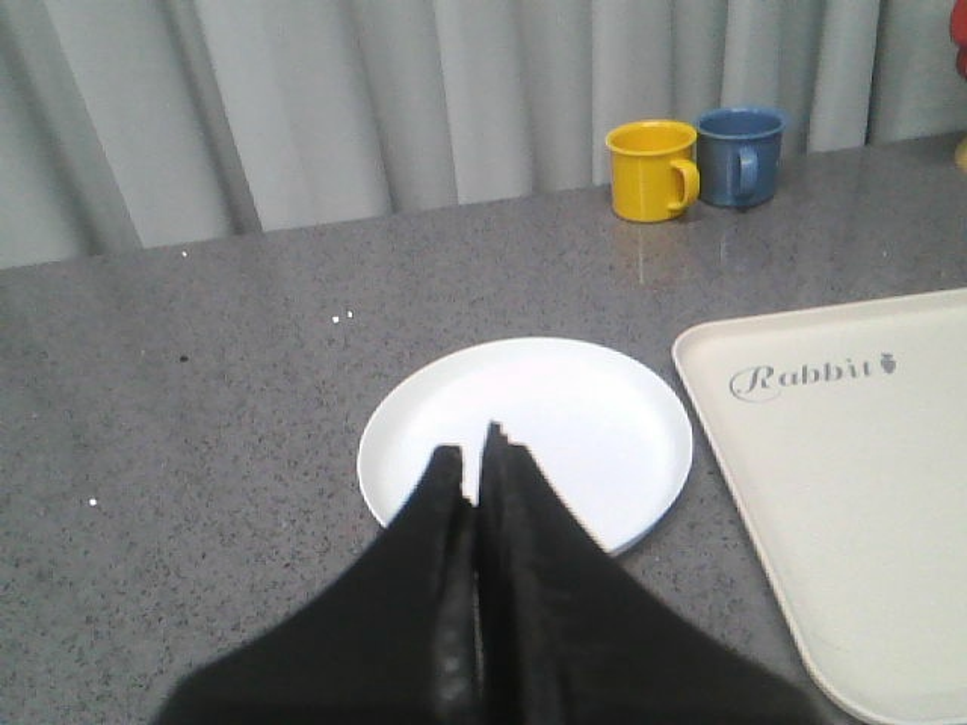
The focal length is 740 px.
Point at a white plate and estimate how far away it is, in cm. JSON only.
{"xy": [602, 423], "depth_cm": 44.1}
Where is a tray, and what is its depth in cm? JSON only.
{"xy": [831, 411], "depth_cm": 41.8}
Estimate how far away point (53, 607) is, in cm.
38.3
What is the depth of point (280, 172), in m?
0.691
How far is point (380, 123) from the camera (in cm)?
68.8
